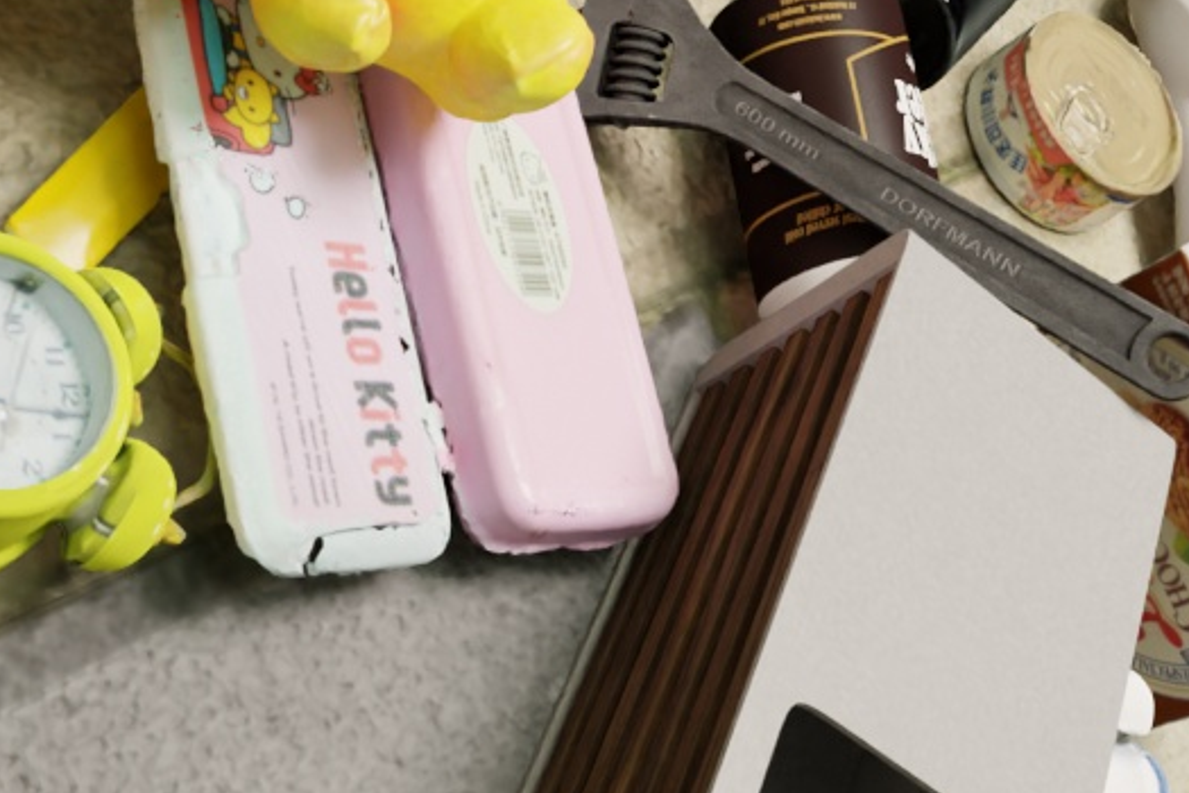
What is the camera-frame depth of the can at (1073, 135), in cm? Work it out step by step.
Edges: (1030, 26), (1123, 210)
True size across the line of sight: about 8.5 cm
Size in the image = sqrt((1123 - 1030)^2 + (210 - 26)^2) = 206 px
Focal length: about 2080 px
Depth = focal length * true size / size in the image = 2080 * 8.5 / 206 = 85.8 cm
